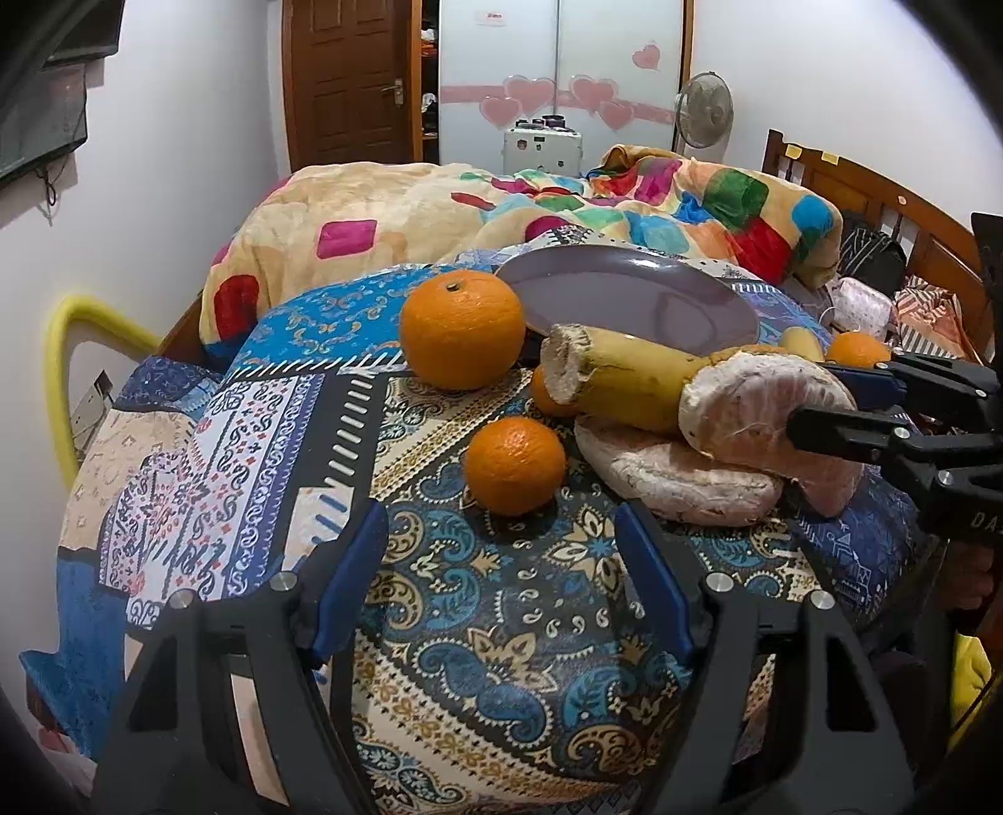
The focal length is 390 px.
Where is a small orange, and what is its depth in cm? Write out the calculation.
Location: (514, 466)
Edges: (465, 483), (563, 448)
Span in the image = sqrt((563 - 465)^2 + (483 - 448)^2) = 104 px
Real span ≈ 3.6 cm
Depth = focal length * real span / span in the image = 390 * 3.6 / 104 = 13.5 cm
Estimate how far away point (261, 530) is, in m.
0.131
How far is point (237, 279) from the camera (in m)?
0.495
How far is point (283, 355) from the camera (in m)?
0.231
